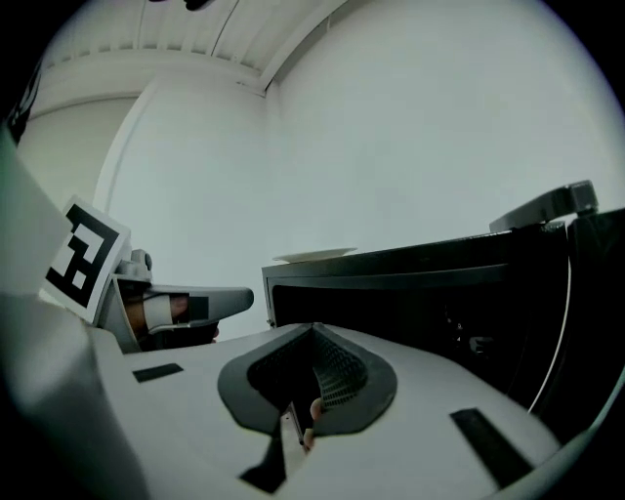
Checking: how far is the surface at [202, 250] from my camera right now (inches)? Round it.
=> 24 inches
what is distance of the surface at [319, 284] to the camera
(Unit: inches) Round it.
=> 7 inches
the depth at the surface at [343, 259] (inches)? Round it.
=> 6 inches
